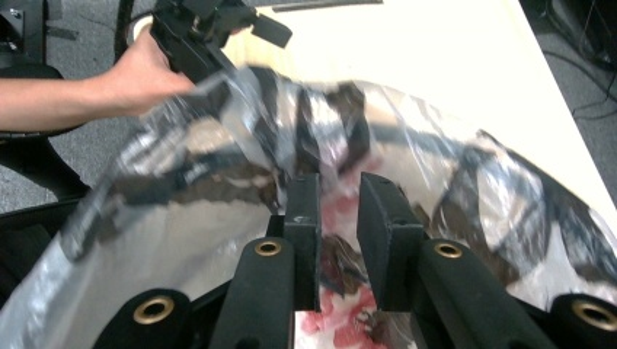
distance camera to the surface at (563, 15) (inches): 55.0
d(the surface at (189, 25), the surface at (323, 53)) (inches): 8.8
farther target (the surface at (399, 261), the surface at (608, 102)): surface at (608, 102)
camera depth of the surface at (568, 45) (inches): 53.4
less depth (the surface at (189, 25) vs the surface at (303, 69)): surface at (189, 25)
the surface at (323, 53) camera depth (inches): 17.9
